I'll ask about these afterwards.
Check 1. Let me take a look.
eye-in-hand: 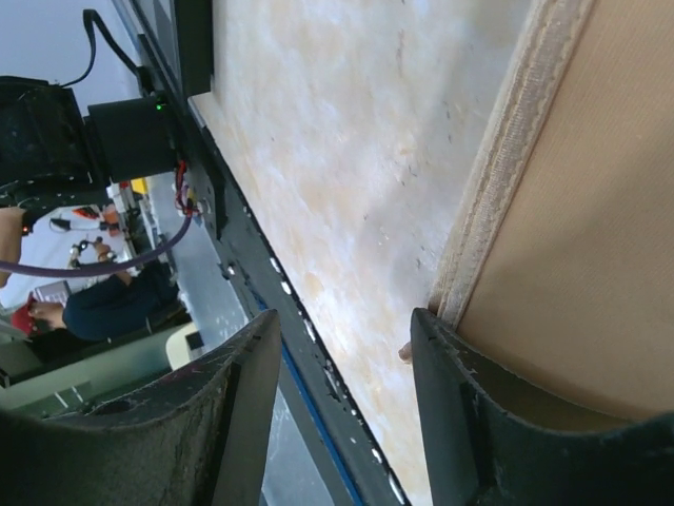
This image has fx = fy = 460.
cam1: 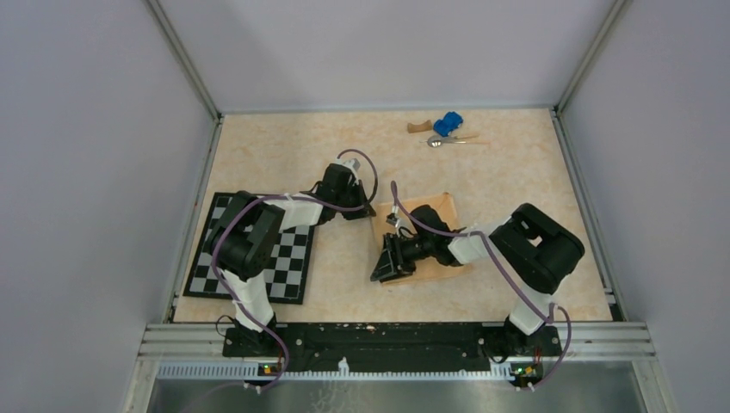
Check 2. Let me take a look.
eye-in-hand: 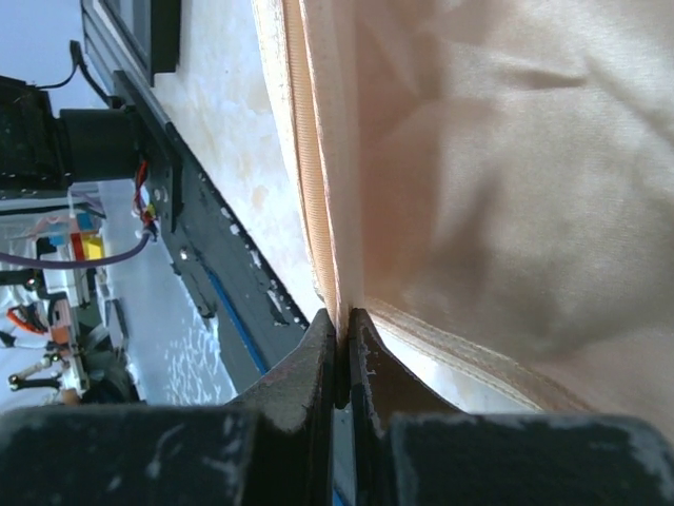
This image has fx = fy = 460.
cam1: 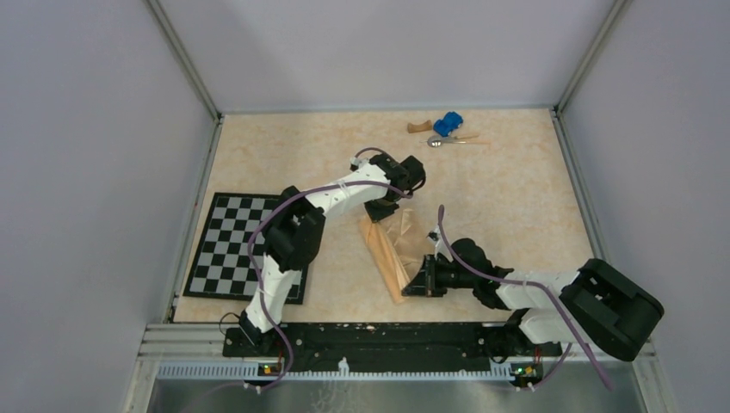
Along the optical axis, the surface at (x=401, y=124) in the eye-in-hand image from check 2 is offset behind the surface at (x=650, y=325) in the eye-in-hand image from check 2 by fifty-one millimetres.
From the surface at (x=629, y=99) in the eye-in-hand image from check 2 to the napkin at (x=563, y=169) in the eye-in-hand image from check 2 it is twenty-one millimetres.
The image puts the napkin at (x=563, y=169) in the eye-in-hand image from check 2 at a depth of one hundred eight millimetres.
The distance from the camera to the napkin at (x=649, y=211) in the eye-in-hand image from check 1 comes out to seventy-four millimetres.
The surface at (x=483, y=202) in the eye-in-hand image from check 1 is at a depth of one hundred nine millimetres.
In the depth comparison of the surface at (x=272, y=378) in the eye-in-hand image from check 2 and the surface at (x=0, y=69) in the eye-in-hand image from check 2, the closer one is the surface at (x=272, y=378) in the eye-in-hand image from check 2.
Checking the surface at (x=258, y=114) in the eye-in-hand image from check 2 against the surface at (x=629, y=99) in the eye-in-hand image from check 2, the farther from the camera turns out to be the surface at (x=258, y=114) in the eye-in-hand image from check 2.
